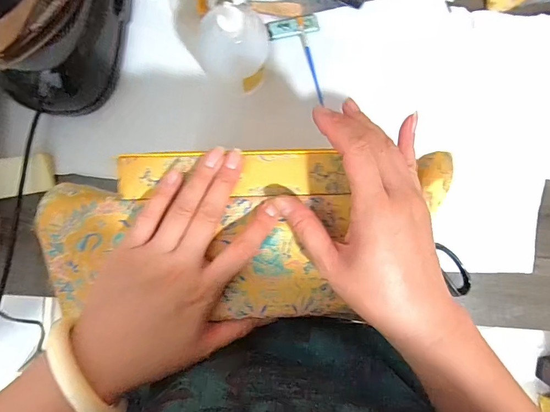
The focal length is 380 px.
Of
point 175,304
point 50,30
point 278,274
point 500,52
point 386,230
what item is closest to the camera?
point 386,230

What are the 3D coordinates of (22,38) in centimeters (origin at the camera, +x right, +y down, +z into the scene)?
(-25.8, -17.1, 38.6)

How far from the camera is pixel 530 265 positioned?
56.3 centimetres

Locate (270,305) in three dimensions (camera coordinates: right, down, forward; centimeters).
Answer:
(-0.3, 7.6, 28.9)

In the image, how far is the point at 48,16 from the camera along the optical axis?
0.397 meters

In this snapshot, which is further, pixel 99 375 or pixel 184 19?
pixel 184 19

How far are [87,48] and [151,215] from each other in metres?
0.305

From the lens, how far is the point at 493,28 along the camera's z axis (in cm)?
53.2

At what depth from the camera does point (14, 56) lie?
392 mm

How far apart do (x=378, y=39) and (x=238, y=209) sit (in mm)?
387

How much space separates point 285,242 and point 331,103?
312mm

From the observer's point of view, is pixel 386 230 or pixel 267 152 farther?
pixel 267 152

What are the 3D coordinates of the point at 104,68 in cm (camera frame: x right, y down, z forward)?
(-21.8, -17.6, 48.4)

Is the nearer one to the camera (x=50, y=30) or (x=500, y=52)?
(x=50, y=30)

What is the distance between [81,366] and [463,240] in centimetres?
59.9

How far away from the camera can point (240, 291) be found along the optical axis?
289 mm

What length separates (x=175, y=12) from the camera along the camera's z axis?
0.513m

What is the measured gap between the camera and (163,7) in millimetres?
508

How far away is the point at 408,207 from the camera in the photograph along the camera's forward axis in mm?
234

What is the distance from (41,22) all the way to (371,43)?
40.8cm

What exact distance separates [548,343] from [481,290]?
3.498ft

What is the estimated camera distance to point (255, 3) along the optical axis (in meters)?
0.506

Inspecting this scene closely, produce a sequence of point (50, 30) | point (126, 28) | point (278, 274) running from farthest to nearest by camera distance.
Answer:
point (126, 28), point (50, 30), point (278, 274)
